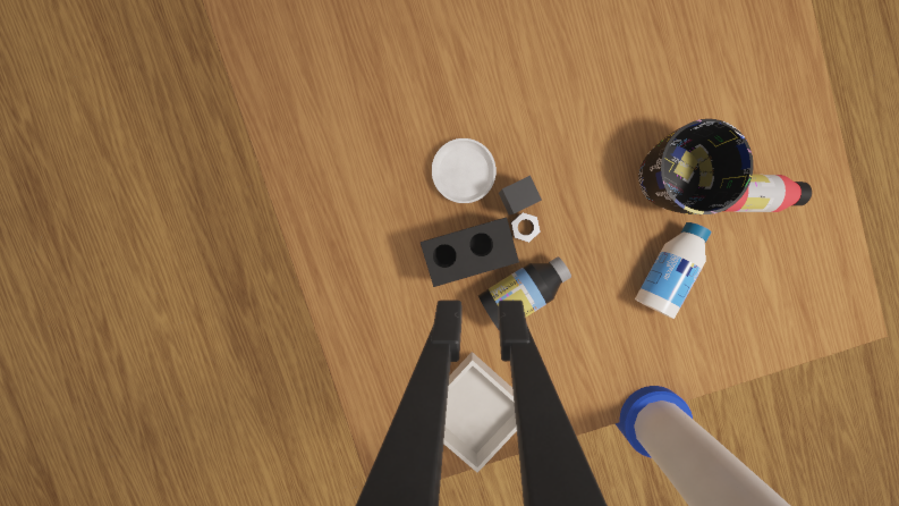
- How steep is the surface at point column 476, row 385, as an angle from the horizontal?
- Around 0°.
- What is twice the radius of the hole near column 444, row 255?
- Around 1 inch.
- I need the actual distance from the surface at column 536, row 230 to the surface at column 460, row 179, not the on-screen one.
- Around 4 inches.
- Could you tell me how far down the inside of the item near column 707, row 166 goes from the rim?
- Around 3 inches.
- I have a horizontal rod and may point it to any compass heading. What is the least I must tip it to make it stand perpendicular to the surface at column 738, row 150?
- Around 2°.
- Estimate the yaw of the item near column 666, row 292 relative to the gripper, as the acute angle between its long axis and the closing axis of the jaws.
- Around 62°.
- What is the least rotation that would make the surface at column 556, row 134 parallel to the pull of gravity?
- Around 90°.
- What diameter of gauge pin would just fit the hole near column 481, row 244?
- Around 1 inch.
